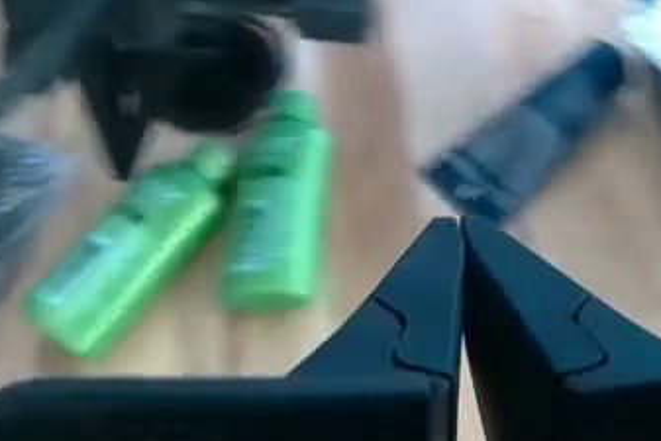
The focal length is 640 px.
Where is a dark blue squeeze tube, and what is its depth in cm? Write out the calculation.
Pixel: (497, 169)
Edge pixels: (452, 203), (624, 75)
Size in the image = sqrt((624 - 452)^2 + (203 - 75)^2) = 214 px
Physical size ≈ 9.9 cm
Depth = focal length * physical size / size in the image = 640 * 9.9 / 214 = 29.6 cm
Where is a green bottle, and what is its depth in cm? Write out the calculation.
Pixel: (87, 304)
Edge pixels: (54, 338), (230, 151)
Size in the image = sqrt((230 - 54)^2 + (338 - 151)^2) = 257 px
Physical size ≈ 9.5 cm
Depth = focal length * physical size / size in the image = 640 * 9.5 / 257 = 23.7 cm
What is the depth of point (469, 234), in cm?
9.7
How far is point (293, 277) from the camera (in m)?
0.238
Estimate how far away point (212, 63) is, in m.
0.327
